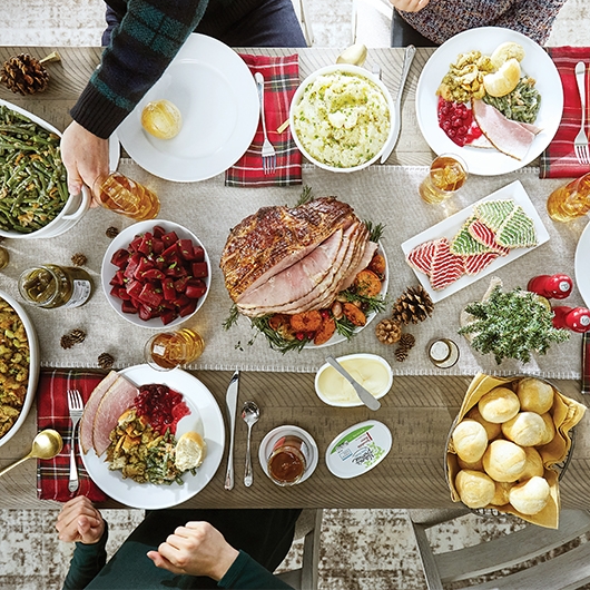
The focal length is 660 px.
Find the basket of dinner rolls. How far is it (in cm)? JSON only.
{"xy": [511, 446], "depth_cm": 111.0}
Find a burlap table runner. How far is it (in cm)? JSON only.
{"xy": [242, 337], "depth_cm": 123.1}
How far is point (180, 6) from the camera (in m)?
1.056
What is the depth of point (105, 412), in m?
1.190
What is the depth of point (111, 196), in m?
1.123
